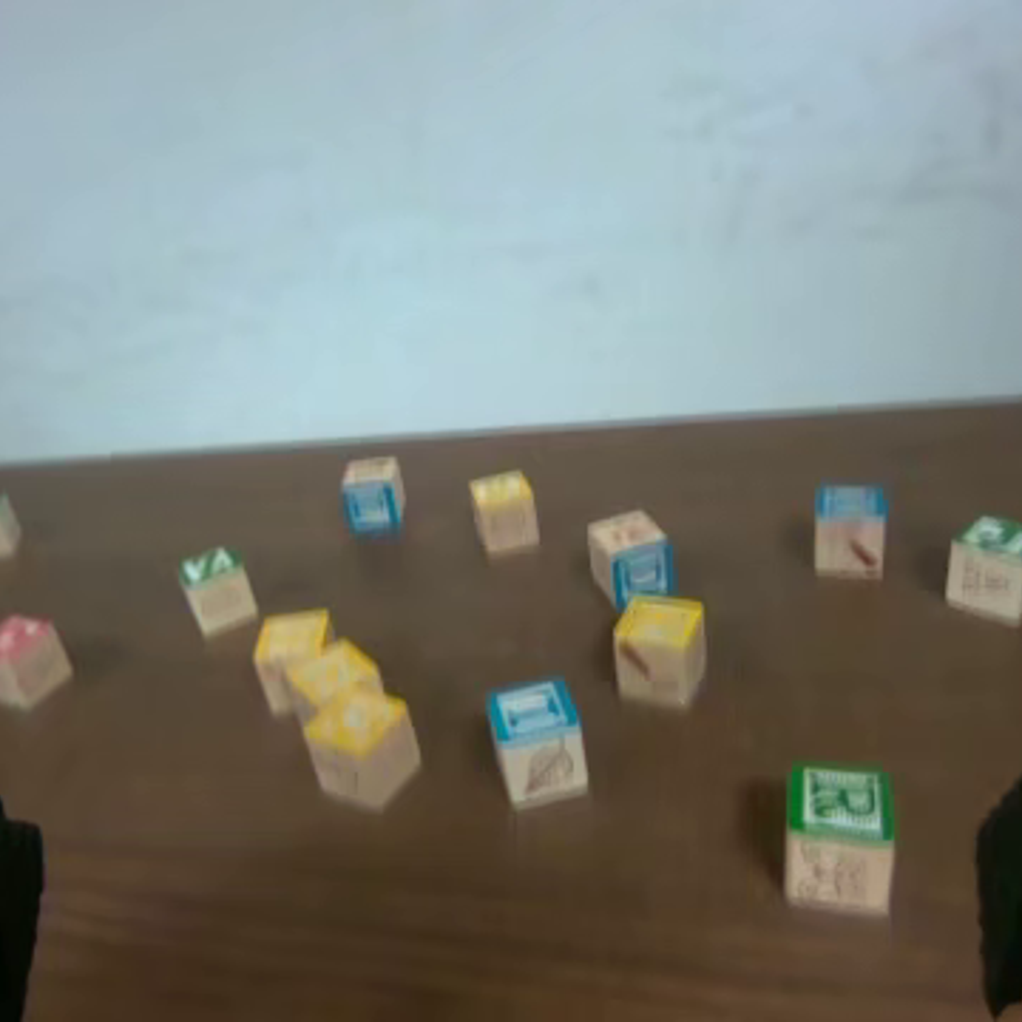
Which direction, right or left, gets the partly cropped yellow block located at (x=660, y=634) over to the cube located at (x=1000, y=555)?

right

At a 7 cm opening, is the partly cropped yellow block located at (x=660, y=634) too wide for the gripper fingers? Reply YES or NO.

NO

